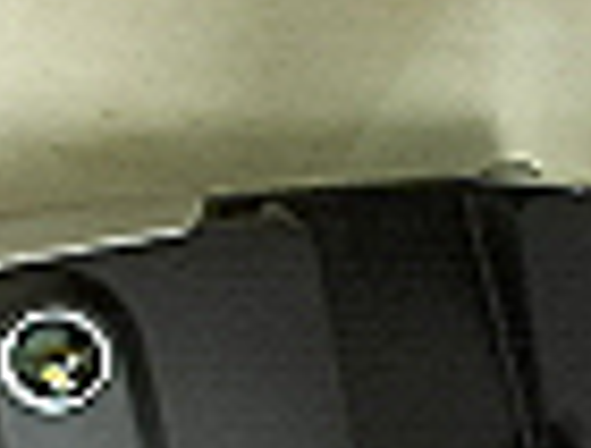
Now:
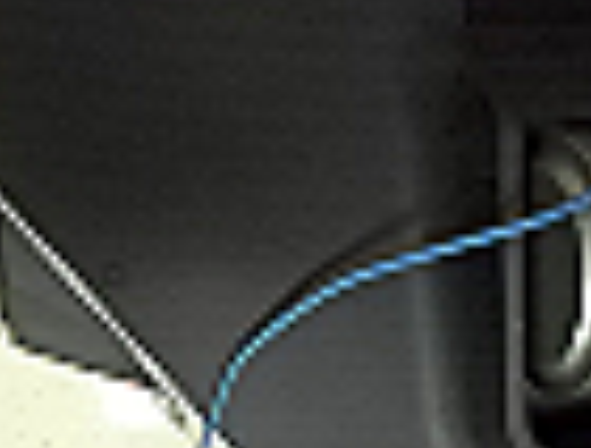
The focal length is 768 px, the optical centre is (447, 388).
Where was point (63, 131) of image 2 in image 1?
out of view
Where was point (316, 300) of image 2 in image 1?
out of view
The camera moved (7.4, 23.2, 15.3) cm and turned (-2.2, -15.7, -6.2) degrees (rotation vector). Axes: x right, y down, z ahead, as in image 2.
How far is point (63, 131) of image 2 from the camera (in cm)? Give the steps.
Same point in image 1: out of view, so can't triangulate
Estimated depth: about 33.2 cm
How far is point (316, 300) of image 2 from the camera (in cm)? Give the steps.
Same point in image 1: out of view, so can't triangulate
Estimated depth: about 36.1 cm
